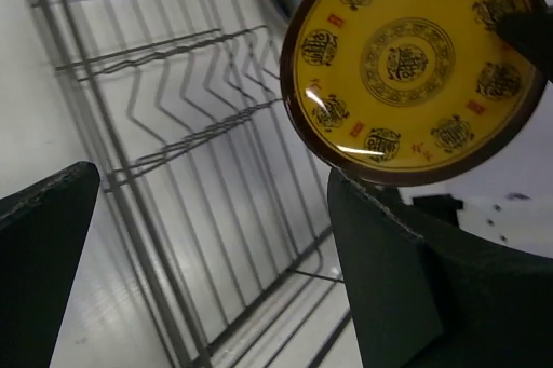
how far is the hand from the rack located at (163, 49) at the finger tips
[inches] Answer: Approximately 12.7 inches
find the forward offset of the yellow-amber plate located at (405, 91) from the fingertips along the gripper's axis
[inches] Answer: Approximately 4.0 inches
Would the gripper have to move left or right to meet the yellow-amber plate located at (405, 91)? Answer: Right
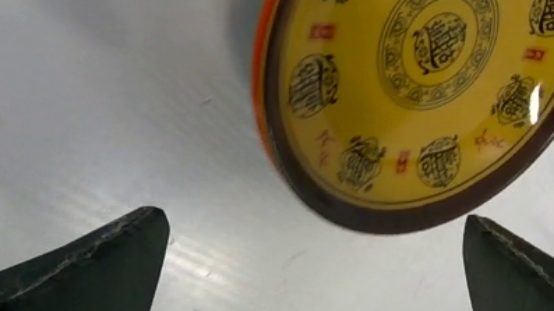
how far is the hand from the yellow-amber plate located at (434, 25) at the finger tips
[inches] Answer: Approximately 3.7 inches
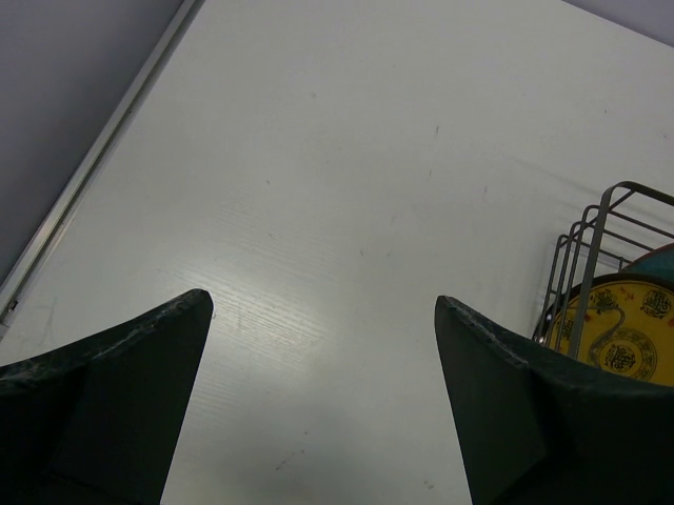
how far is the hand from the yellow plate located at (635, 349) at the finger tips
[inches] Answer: Approximately 12.6 inches
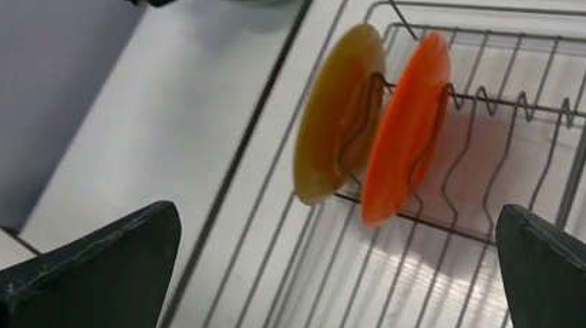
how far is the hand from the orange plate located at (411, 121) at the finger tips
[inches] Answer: Approximately 8.4 inches
